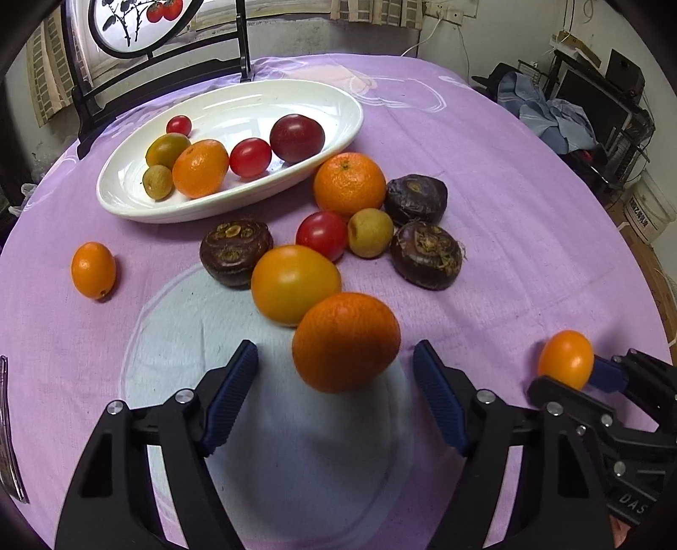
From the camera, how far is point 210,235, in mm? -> Maybe 132 mm.
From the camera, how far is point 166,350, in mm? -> Maybe 116 mm.
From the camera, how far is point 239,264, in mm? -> Maybe 122 mm.
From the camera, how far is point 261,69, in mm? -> Maybe 375 mm.
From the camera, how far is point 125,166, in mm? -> Maybe 182 mm.
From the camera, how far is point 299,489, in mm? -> Maybe 85 mm.
